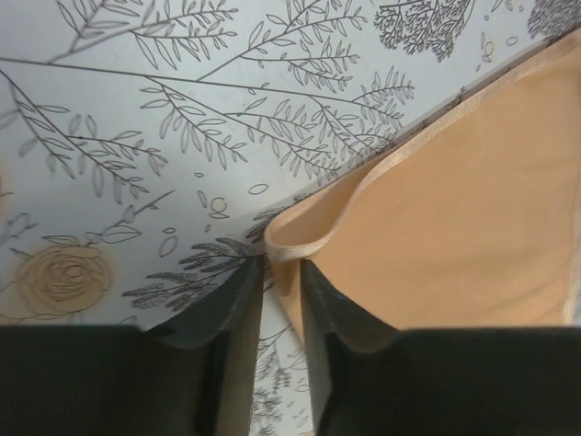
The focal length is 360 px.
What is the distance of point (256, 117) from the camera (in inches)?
5.05

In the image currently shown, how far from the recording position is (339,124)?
0.480 feet

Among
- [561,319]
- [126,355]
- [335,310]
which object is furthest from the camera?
[561,319]

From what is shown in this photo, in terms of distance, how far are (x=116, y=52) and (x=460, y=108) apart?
150mm

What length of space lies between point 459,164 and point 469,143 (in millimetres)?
12

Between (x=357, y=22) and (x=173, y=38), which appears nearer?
(x=173, y=38)

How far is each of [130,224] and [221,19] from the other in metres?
0.072

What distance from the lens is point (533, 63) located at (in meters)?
0.188

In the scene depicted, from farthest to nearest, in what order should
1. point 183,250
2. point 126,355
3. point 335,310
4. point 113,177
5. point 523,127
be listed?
point 523,127
point 183,250
point 113,177
point 335,310
point 126,355

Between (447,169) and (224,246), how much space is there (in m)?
0.120

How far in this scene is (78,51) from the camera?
0.097m

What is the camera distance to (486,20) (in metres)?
0.164

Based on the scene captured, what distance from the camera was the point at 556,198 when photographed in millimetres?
253

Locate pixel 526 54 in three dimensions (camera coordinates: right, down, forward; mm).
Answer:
(121, -83, 186)

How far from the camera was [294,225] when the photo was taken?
15.0cm

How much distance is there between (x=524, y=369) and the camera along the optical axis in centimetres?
3.2

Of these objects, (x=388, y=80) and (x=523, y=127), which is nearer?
(x=388, y=80)

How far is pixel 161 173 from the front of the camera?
11.9cm

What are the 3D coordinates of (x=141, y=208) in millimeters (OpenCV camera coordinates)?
(-50, -3, 120)

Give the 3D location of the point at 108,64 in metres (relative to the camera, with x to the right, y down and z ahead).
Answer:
(-0.052, -0.044, 0.101)

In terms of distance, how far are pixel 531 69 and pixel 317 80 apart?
0.430 ft

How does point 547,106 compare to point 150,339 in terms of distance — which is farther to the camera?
point 547,106

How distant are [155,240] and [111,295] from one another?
0.083ft
